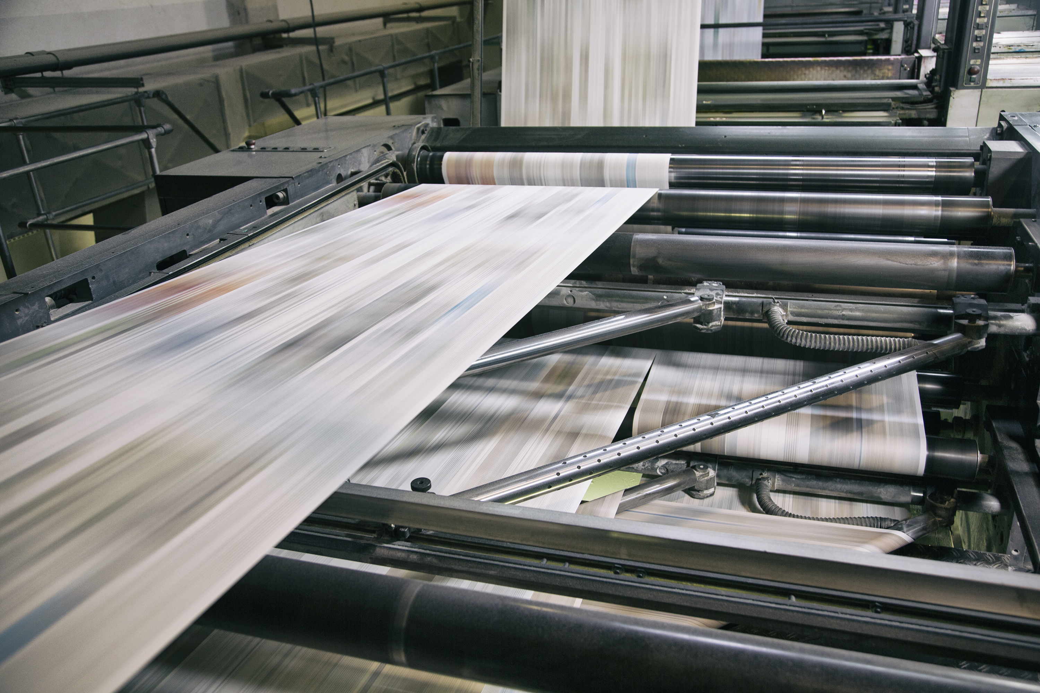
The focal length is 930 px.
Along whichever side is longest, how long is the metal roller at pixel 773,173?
approx. 1.69 meters

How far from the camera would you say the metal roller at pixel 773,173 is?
approx. 2.87 meters

